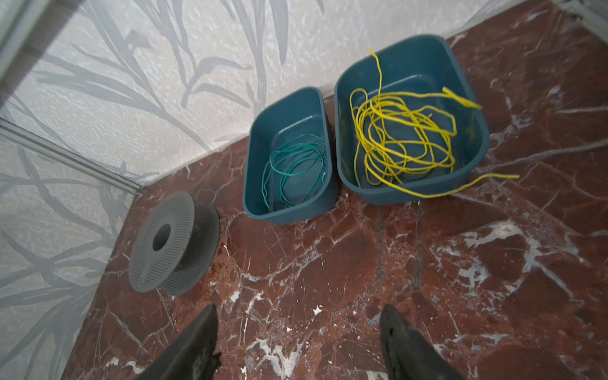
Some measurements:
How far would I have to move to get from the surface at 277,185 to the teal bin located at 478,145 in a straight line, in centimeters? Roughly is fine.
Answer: About 31cm
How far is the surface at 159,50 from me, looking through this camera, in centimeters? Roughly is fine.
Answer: About 44cm
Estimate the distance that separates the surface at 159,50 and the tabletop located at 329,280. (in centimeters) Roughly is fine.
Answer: About 53cm
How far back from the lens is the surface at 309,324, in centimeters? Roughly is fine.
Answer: About 29cm
